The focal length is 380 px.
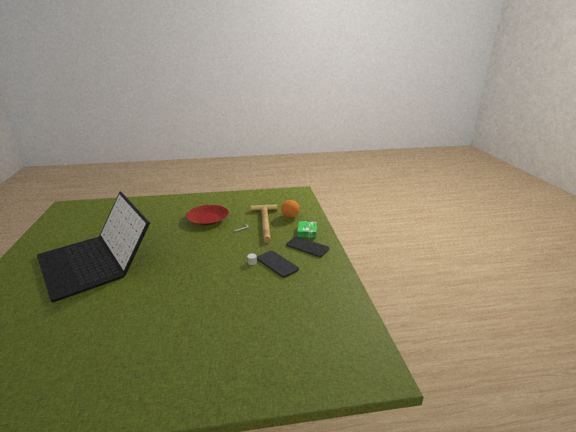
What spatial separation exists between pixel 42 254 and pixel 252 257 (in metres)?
0.716

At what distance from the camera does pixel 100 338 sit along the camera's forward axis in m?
0.950

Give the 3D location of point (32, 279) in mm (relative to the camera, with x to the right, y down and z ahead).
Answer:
(-796, 197, 1171)

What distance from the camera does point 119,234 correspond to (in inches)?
49.90

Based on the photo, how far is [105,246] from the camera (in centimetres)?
132.0

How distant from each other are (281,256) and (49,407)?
0.730 meters

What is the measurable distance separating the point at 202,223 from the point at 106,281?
41.3 centimetres

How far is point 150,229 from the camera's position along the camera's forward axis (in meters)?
1.456

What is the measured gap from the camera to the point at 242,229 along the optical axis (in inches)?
57.06

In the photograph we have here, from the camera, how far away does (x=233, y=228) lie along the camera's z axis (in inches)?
57.52

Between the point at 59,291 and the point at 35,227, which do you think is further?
the point at 35,227

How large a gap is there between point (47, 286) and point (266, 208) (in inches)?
31.78

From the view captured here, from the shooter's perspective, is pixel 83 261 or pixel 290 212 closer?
pixel 83 261

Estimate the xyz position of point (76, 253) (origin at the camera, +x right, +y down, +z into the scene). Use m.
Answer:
(-0.721, 0.126, 1.280)

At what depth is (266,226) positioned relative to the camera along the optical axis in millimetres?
1423

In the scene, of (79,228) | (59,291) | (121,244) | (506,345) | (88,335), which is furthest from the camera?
(506,345)

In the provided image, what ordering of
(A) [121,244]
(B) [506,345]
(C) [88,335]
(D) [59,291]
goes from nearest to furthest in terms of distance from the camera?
1. (C) [88,335]
2. (D) [59,291]
3. (A) [121,244]
4. (B) [506,345]

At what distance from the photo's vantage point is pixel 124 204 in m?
1.306

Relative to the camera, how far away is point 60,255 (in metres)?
1.266

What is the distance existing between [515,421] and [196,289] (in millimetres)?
1400

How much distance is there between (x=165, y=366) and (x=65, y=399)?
204mm

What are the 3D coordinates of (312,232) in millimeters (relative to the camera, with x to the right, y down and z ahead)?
(89, 63, 1388)
